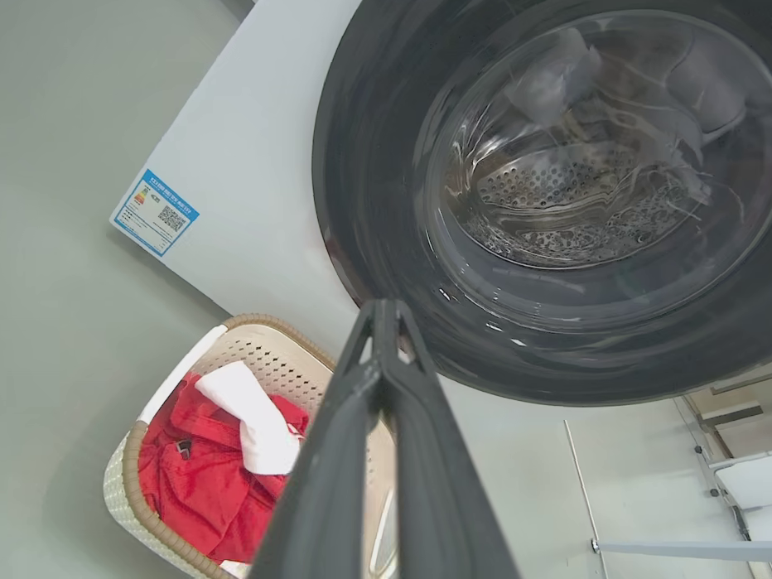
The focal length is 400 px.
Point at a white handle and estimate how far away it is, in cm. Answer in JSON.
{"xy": [217, 331], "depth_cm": 40.2}
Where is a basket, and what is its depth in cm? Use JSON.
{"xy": [254, 340], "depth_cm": 45.9}
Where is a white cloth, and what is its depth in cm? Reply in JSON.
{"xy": [229, 385], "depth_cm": 44.1}
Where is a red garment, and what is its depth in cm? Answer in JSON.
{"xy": [214, 501], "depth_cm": 40.6}
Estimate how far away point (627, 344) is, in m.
0.440
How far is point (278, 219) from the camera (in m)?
0.439
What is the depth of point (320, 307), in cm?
51.2
